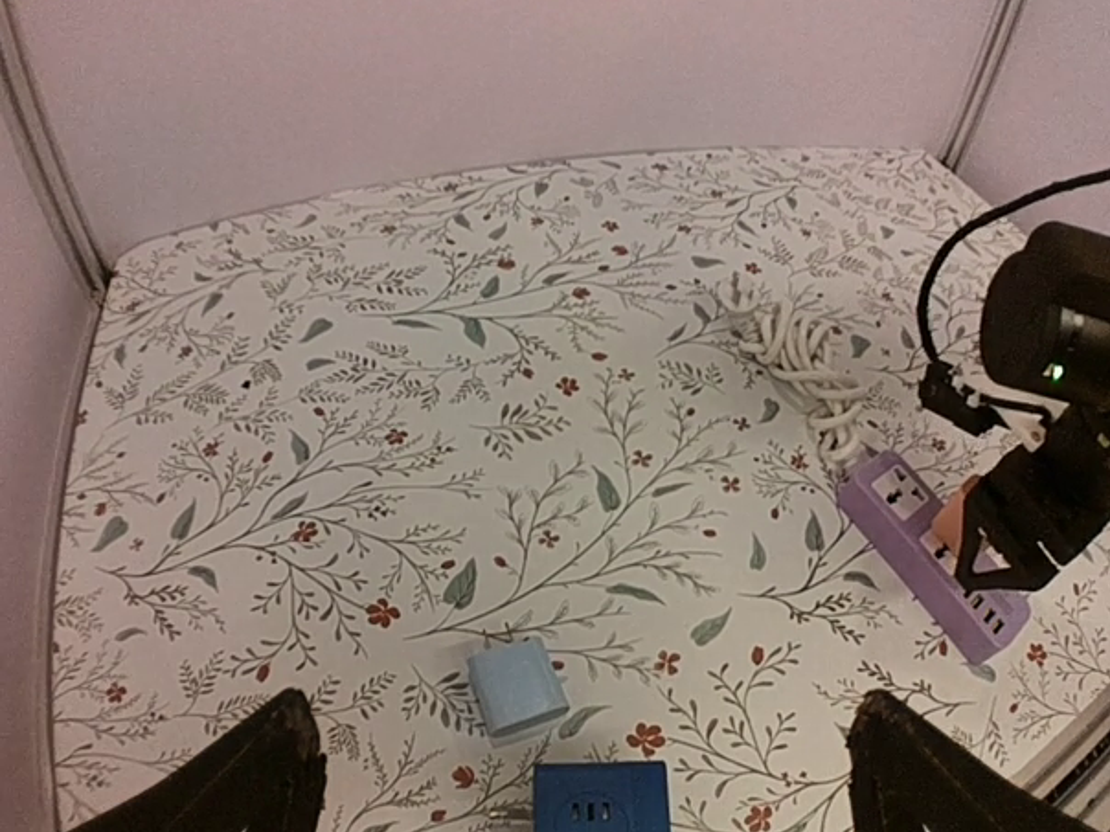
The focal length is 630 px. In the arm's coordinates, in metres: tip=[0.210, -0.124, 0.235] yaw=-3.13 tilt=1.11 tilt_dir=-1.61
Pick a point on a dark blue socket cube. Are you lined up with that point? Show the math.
Dark blue socket cube: at (601, 814)
Where the gripper would land if it went straight down: (544, 798)
Offset right in the picture ≈ 0.025 m
Offset up in the picture ≈ -0.006 m
Picture right, in the arm's axes = (cos(yaw), sin(yaw)) = (cos(-3.13), sin(-3.13)) = (-1.000, -0.012)
Picture up, in the arm's axes = (-sin(yaw), cos(yaw)) = (0.012, -1.000)
Move = offset right · picture right + offset up · picture up = 0.025 · (-1.000, -0.012) + (-0.006) · (0.012, -1.000) = (-0.025, 0.006) m
Target = tip + move = (0.210, -0.124) + (-0.025, 0.006) = (0.185, -0.118) m
Length of the move = √((-0.025)² + 0.006²) = 0.026 m
Lined up (within 0.02 m)? 0.026 ≥ 0.02, so no
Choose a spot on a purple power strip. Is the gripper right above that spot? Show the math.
Purple power strip: at (884, 496)
Where the gripper would land if it went straight down: (544, 798)
Offset right in the picture ≈ 0.219 m
Offset up in the picture ≈ 0.177 m
Picture right, in the arm's axes = (cos(yaw), sin(yaw)) = (cos(-3.13), sin(-3.13)) = (-1.000, -0.012)
Picture up, in the arm's axes = (-sin(yaw), cos(yaw)) = (0.012, -1.000)
Move = offset right · picture right + offset up · picture up = 0.219 · (-1.000, -0.012) + 0.177 · (0.012, -1.000) = (-0.217, -0.180) m
Target = tip + move = (0.210, -0.124) + (-0.217, -0.180) = (-0.007, -0.304) m
Length of the move = √((-0.217)² + (-0.180)²) = 0.282 m
Lined up (within 0.02 m)? 0.282 ≥ 0.02, so no
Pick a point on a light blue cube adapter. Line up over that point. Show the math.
Light blue cube adapter: at (511, 676)
Where the gripper would land if it went straight down: (544, 798)
Offset right in the picture ≈ -0.016 m
Offset up in the picture ≈ 0.064 m
Picture right, in the arm's axes = (cos(yaw), sin(yaw)) = (cos(-3.13), sin(-3.13)) = (-1.000, -0.012)
Picture up, in the arm's axes = (-sin(yaw), cos(yaw)) = (0.012, -1.000)
Move = offset right · picture right + offset up · picture up = -0.016 · (-1.000, -0.012) + 0.064 · (0.012, -1.000) = (0.017, -0.064) m
Target = tip + move = (0.210, -0.124) + (0.017, -0.064) = (0.227, -0.188) m
Length of the move = √(0.017² + (-0.064)²) = 0.066 m
Already lined up (within 0.02 m)? 0.066 ≥ 0.02, so no
